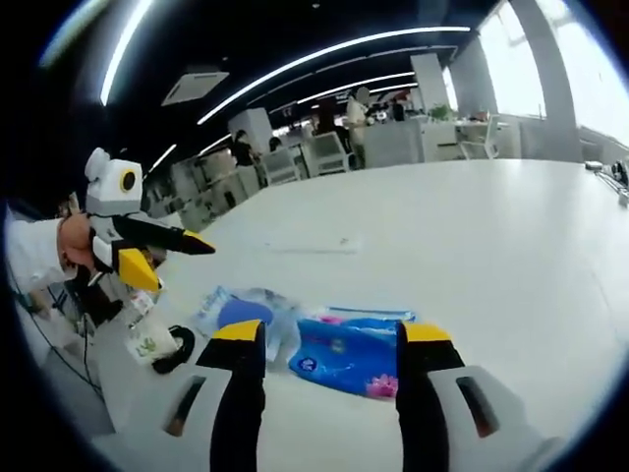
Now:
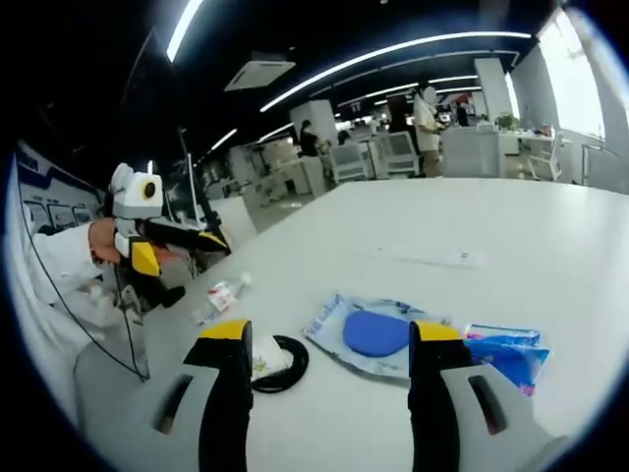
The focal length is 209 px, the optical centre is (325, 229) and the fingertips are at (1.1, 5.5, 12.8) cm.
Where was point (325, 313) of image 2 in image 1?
[209, 303]
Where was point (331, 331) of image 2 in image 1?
[211, 319]
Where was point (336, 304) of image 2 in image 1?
[218, 295]
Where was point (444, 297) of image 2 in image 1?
[316, 282]
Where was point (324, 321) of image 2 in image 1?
[208, 310]
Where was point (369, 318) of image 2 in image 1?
[239, 305]
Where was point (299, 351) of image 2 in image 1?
[187, 338]
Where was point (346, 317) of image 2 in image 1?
[222, 306]
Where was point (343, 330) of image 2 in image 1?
[218, 317]
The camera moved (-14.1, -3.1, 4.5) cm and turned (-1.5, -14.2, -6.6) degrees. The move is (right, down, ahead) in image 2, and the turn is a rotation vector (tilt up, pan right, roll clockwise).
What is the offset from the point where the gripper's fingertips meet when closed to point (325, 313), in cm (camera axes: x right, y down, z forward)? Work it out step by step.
Same point in image 1: (209, 303)
Lens distortion: too large to triangulate
Estimated depth ≈ 32.3 cm
Right of the camera ≈ 0.1 cm
Down from the camera ≈ 13.8 cm
From the fingertips = (right, down, depth) - fingertips = (0.1, 13.8, 32.3) - (1.1, 5.5, 12.8) = (-1.0, 8.3, 19.5) cm
Between the fingers? no
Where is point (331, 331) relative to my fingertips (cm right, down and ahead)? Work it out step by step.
Same point in image 1: (211, 319)
Lens distortion: too large to triangulate
Estimated depth ≈ 29.4 cm
Right of the camera ≈ 1.0 cm
Down from the camera ≈ 15.8 cm
From the fingertips = (right, down, depth) - fingertips = (1.0, 15.8, 29.4) - (1.1, 5.5, 12.8) = (-0.1, 10.3, 16.6) cm
Between the fingers? no
